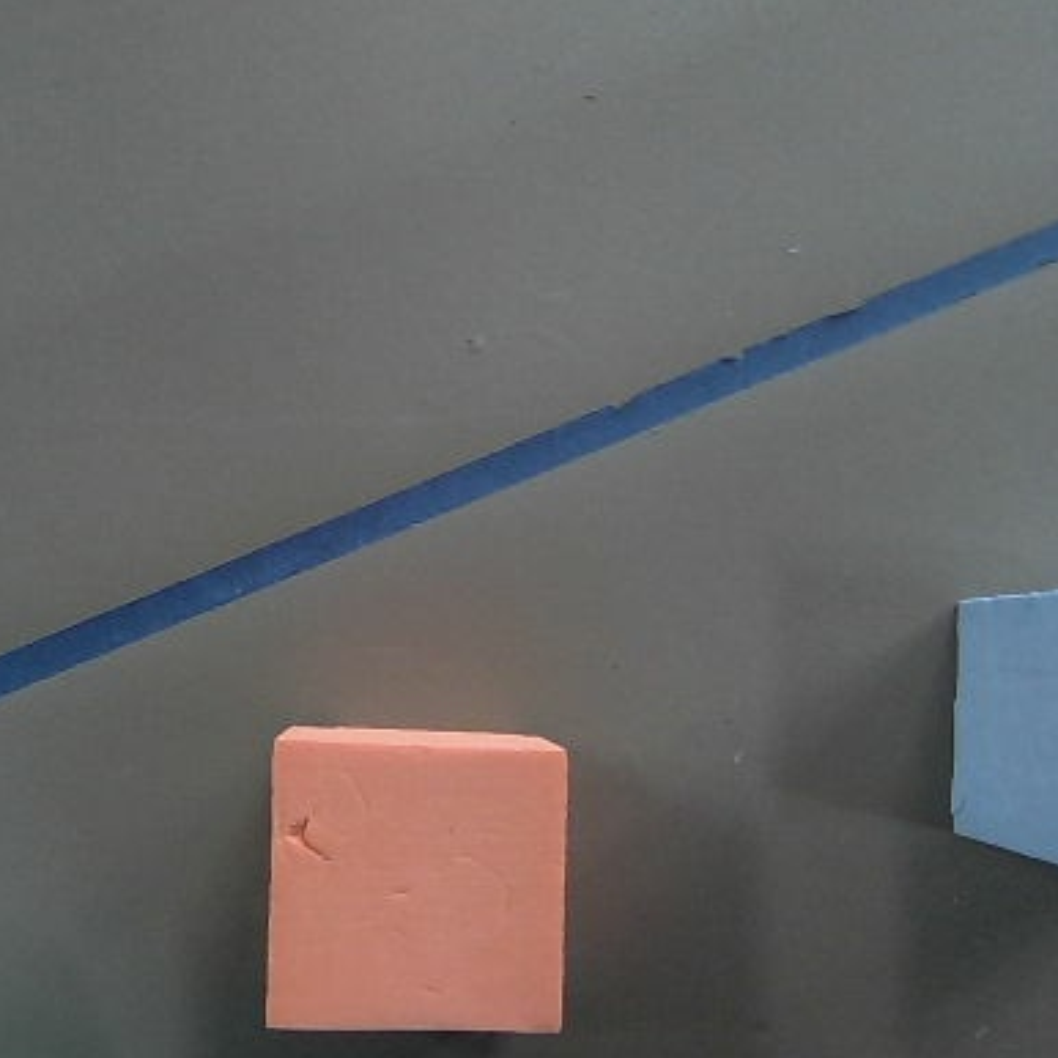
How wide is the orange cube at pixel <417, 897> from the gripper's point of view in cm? Something like 6.1cm.
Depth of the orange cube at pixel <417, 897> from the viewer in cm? I'd estimate 26.9cm.
